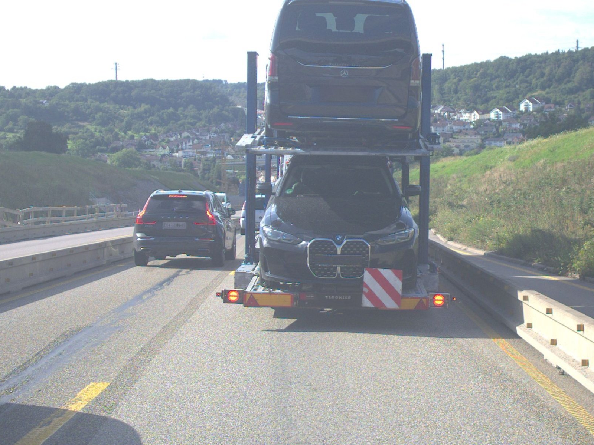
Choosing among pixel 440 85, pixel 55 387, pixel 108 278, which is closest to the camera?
pixel 55 387

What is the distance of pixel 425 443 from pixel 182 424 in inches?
66.3

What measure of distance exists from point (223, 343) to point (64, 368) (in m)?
2.26

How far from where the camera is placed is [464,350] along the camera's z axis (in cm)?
1256

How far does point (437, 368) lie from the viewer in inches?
440

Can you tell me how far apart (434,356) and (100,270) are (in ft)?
45.2

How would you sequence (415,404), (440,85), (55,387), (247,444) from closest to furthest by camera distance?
1. (247,444)
2. (415,404)
3. (55,387)
4. (440,85)

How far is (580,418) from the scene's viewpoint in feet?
28.5

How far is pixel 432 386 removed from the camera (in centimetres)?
1011

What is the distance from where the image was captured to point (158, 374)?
10792 mm

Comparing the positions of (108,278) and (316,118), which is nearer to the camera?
(316,118)

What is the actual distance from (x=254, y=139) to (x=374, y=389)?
6.30 meters

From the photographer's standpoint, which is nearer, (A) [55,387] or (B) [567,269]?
(A) [55,387]

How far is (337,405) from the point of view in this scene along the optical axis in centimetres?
921

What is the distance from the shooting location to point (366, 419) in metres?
8.65

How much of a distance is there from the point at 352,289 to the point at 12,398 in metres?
6.61

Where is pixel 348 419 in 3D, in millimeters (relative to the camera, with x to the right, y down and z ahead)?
(351, 1335, 8679)

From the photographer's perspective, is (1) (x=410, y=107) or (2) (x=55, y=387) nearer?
(2) (x=55, y=387)

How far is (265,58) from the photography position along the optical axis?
1733 cm

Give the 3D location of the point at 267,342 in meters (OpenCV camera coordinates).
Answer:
(-0.31, 1.24, 13.23)

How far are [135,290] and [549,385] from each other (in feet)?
35.1

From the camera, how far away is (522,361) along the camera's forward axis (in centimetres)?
1172

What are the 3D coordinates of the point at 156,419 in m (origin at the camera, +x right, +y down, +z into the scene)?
(-0.96, 1.33, 8.65)
